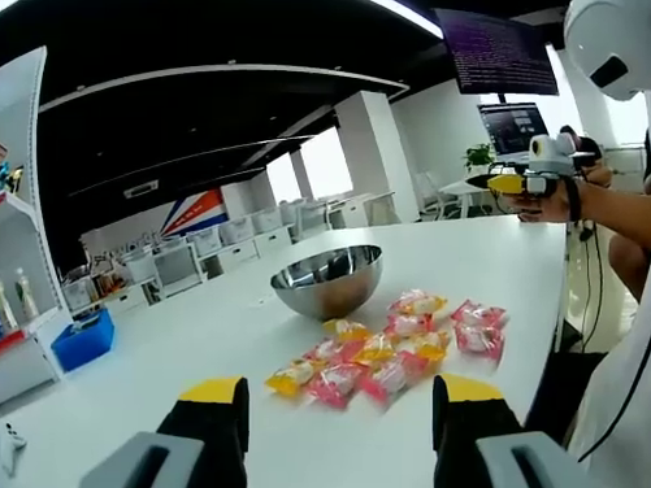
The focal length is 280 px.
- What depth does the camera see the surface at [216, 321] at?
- 0.60 m.
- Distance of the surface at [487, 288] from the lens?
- 0.38 m.
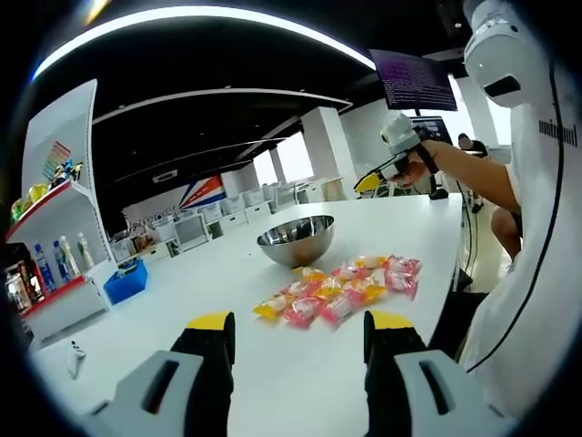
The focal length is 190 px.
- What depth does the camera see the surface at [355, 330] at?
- 0.22 m.
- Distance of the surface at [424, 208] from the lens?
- 0.59 m.
